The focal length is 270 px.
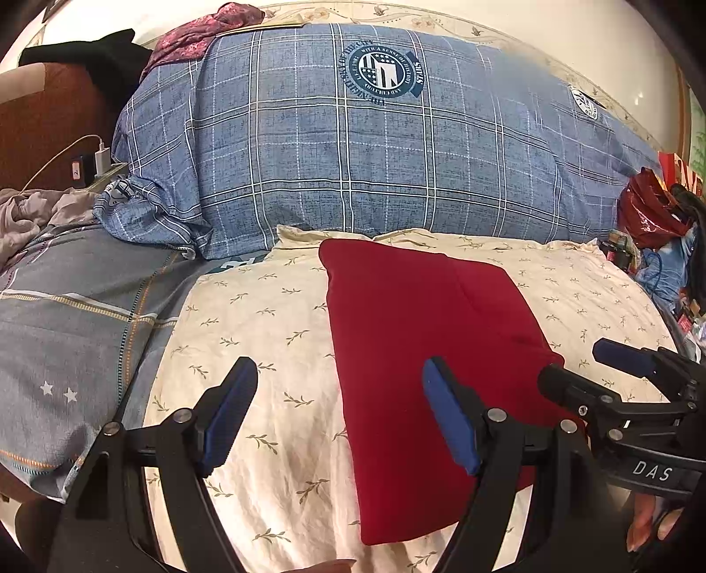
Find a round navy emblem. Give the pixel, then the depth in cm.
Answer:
[382, 71], 36.5 cm

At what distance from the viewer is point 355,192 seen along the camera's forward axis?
0.425 metres

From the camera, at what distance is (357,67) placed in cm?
36.1

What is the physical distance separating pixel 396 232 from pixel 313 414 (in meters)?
0.344

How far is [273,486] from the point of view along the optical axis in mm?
150

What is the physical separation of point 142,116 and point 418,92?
529 millimetres

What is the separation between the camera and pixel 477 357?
176 millimetres

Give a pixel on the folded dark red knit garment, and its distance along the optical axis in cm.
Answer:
[424, 325], 19.8 cm

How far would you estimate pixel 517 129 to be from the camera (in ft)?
1.277

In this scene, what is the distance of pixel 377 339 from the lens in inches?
7.45

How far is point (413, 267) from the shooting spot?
24.9 centimetres

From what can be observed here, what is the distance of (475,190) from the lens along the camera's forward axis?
1.413 feet

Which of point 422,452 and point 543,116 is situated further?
point 543,116

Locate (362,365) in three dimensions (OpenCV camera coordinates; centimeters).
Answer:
(1.5, 5.2, 17.7)

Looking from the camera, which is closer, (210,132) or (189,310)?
(189,310)

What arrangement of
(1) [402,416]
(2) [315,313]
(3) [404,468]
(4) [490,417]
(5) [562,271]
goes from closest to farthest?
1. (4) [490,417]
2. (3) [404,468]
3. (1) [402,416]
4. (2) [315,313]
5. (5) [562,271]

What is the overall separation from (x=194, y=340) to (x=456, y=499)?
0.935 ft

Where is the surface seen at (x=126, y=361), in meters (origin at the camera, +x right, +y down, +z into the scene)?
(-0.237, 0.082, 0.225)

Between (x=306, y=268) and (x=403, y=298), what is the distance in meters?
0.181
